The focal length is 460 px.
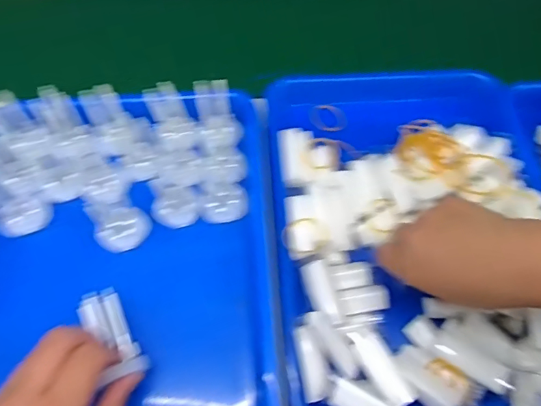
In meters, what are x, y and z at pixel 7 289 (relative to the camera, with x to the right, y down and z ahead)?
(-0.213, 0.070, 0.381)

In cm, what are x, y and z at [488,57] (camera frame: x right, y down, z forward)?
(85.7, -56.9, 175.7)

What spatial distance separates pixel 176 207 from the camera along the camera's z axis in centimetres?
39.1

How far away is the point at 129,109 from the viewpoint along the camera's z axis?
0.40 m

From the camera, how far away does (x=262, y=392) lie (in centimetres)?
33.3

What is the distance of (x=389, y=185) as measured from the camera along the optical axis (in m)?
0.42

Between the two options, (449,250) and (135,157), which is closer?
(449,250)

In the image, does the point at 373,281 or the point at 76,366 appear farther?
the point at 373,281

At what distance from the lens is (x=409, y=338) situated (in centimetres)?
37.7

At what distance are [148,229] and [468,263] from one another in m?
0.26

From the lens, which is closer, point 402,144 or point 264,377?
point 264,377

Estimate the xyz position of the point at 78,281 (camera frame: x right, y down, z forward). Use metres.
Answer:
(-0.165, 0.068, 0.404)

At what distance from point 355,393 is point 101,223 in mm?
238

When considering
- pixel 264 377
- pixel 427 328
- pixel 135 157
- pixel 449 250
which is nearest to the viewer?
pixel 449 250

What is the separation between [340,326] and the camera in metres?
0.36

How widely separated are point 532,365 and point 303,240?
19.7 cm

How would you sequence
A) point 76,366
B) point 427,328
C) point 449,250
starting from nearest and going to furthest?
point 76,366 → point 449,250 → point 427,328

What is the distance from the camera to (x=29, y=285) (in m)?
0.39

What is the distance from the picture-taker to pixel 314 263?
0.39 m

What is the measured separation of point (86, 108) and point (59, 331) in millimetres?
194

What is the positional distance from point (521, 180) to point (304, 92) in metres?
0.23

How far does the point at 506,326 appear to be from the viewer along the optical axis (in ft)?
1.21

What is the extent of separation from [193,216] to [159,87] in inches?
4.45
